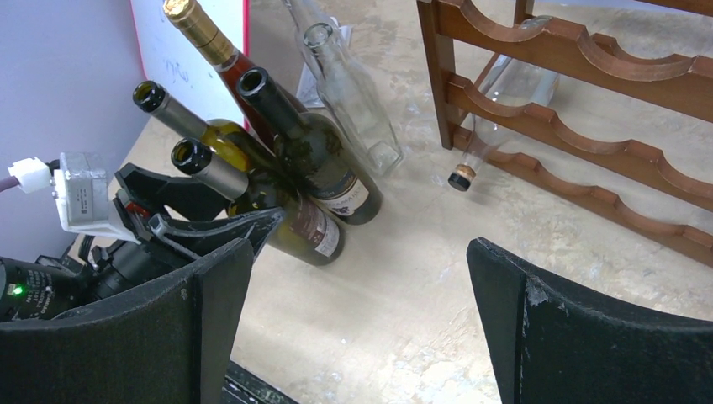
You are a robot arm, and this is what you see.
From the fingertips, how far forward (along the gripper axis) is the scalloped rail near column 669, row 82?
0.136 metres.
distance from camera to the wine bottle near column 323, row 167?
0.379 metres.
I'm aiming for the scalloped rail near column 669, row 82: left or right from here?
Right.
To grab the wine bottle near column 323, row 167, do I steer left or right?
Left.
